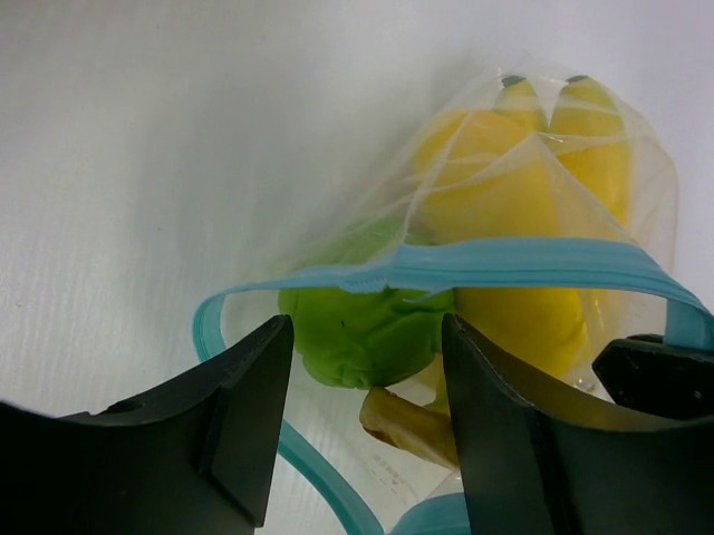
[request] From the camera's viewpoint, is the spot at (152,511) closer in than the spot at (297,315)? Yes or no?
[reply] Yes
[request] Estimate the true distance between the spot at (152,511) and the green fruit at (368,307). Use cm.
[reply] ~9.3 cm
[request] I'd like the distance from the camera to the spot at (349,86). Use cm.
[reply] Roughly 20.9 cm.
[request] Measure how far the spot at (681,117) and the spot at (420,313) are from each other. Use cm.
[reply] They're about 27.8 cm apart.
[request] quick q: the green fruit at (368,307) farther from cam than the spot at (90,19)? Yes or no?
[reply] No
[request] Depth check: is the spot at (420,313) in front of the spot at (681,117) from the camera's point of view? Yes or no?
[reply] Yes
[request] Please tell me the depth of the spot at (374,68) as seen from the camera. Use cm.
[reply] 21.3 cm or so.
